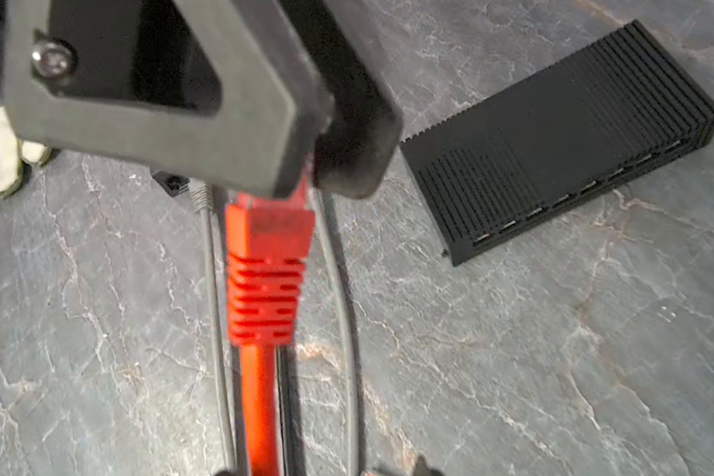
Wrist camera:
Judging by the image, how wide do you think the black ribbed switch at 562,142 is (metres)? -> 0.071 metres
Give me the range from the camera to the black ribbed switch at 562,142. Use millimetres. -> 264 millimetres
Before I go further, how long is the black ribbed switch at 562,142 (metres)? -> 0.140 metres
